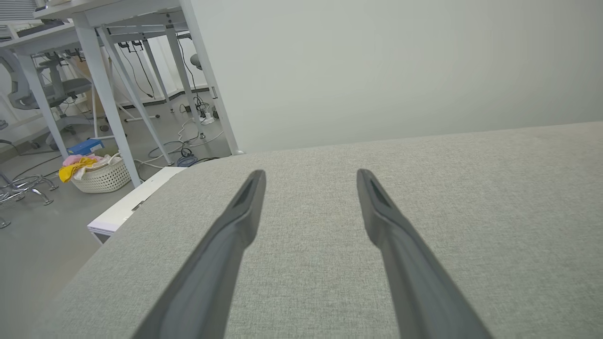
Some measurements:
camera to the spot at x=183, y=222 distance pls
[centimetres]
Depth: 32.3 cm.
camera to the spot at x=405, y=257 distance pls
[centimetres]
Depth: 6.5 cm.
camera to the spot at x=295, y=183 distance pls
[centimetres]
Depth: 34.8 cm.
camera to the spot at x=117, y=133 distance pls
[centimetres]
Depth: 94.0 cm.
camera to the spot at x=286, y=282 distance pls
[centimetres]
Depth: 21.9 cm.
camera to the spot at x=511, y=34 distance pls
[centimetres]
Depth: 50.4 cm.
